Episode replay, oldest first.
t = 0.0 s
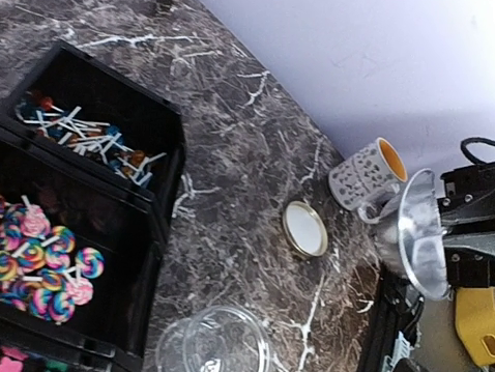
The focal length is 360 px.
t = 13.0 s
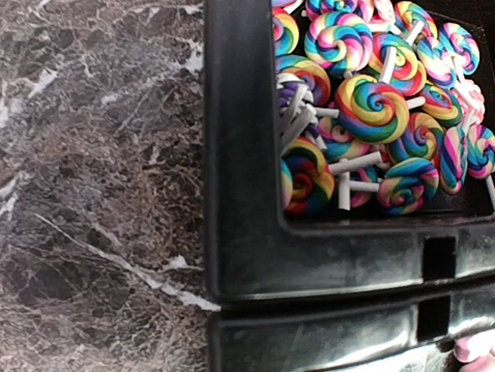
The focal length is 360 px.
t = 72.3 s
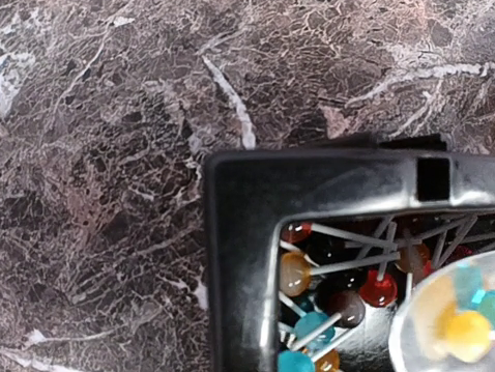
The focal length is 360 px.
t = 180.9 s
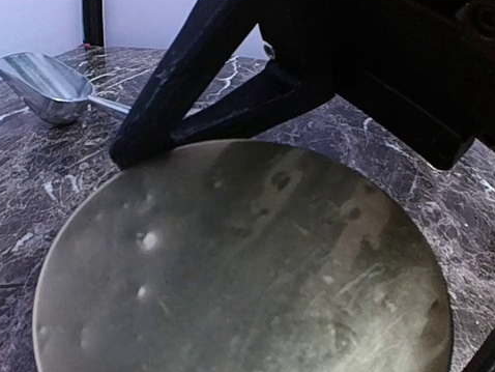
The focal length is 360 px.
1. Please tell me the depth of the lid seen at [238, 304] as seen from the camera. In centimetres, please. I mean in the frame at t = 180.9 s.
The depth is 6.0 centimeters.
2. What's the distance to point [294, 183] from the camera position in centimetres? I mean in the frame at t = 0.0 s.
55.6 centimeters, roughly.
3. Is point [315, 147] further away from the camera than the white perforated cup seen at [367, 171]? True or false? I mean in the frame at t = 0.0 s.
true
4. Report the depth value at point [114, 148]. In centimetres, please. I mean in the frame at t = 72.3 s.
13.5 centimeters or so.
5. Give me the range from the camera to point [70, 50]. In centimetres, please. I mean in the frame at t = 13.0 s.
Looks like 17.4 centimeters.
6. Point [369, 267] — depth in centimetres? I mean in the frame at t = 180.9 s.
Estimated at 6.5 centimeters.
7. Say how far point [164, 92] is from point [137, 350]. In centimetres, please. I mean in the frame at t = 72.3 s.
Close to 10.8 centimeters.
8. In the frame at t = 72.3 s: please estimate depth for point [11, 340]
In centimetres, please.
Close to 12.5 centimeters.
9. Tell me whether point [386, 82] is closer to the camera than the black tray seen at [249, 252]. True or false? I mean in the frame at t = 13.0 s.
false
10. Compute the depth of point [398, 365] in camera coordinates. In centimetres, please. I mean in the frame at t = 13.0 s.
The camera is 12.5 centimeters from point [398, 365].
